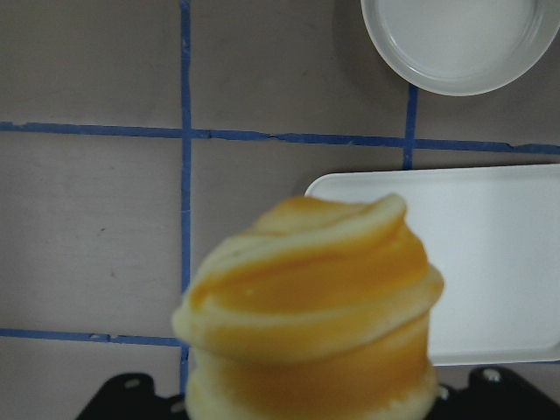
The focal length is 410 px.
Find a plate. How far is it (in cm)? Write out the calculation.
Position in the image: (485, 222)
Endpoints: (432, 170), (440, 364)
Size in the image = √((440 - 432)² + (364 - 170)²) = 194 px
Physical size ≈ 22.3 cm
Distance = focal length · physical size / size in the image = 410 · 22.3 / 194 = 47.1 cm
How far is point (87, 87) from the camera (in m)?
0.429
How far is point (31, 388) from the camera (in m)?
0.490
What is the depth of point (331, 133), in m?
0.431
